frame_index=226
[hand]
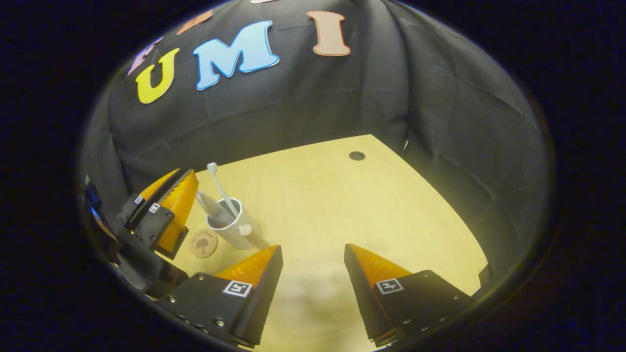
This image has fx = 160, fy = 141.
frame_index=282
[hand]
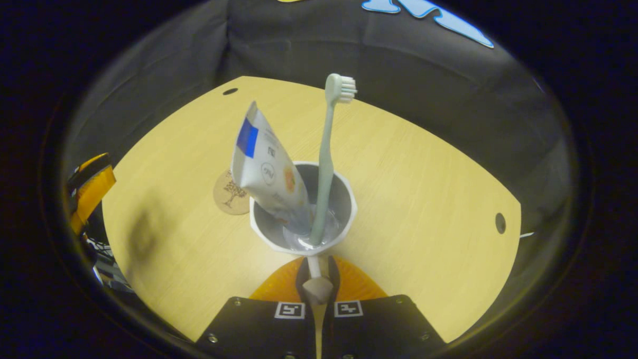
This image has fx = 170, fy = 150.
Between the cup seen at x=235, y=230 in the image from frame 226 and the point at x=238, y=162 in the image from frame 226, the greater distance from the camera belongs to the point at x=238, y=162 in the image from frame 226.
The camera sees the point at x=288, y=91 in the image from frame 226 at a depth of 19.3 in.
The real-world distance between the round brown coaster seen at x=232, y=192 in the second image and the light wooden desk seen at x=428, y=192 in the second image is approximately 12.0 in.
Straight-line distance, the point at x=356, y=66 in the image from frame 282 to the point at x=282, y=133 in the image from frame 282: 14.3 in.
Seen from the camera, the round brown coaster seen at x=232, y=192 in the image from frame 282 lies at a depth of 9.0 in.
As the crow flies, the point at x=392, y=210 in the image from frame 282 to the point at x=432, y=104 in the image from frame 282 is 14.8 in.
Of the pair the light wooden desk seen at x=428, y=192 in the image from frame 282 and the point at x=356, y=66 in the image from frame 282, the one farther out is the point at x=356, y=66 in the image from frame 282.
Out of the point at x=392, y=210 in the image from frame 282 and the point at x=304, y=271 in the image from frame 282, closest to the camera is the point at x=304, y=271 in the image from frame 282.
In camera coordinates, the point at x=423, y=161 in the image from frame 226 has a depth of 20.9 in.
